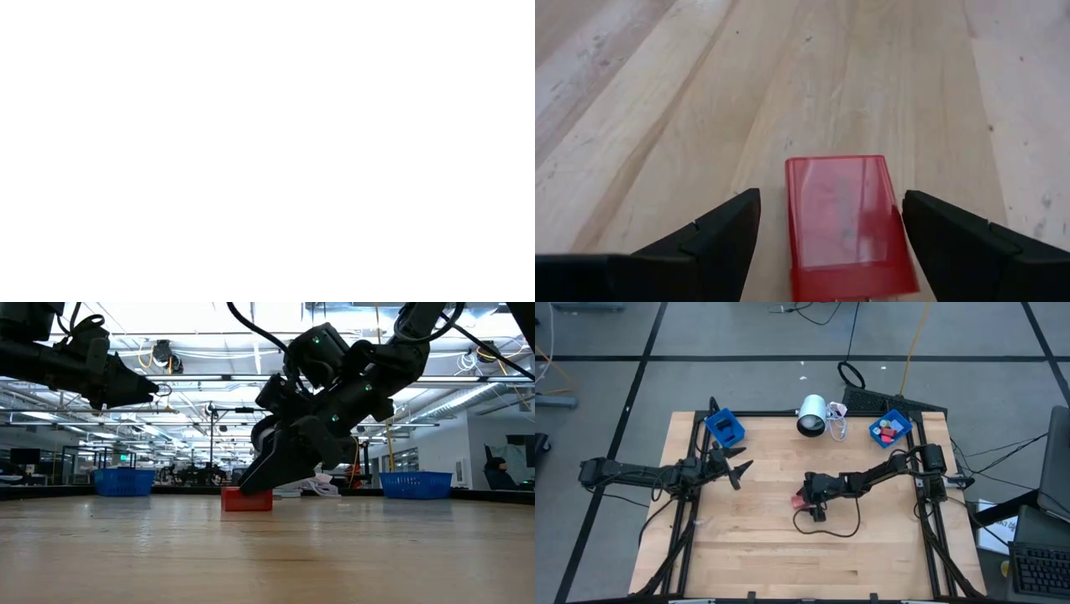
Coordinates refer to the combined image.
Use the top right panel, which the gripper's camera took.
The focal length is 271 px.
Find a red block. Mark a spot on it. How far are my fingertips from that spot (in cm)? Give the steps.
Where the fingertips would meet: at (830, 198), depth: about 10.9 cm
Red block: at (845, 221), depth: about 10.2 cm
Forward = object depth - fingertip depth = 10.2 - 10.9 = -0.7 cm
Right of the fingertips: about 0.5 cm
Down from the fingertips: about 0.7 cm
Distance = sqrt(forward^2 + right^2 + down^2) = sqrt((-0.7)^2 + 0.5^2 + 0.7^2) = 1.1 cm
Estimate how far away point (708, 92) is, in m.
0.16
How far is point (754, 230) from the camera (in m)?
0.10
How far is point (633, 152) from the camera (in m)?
0.14
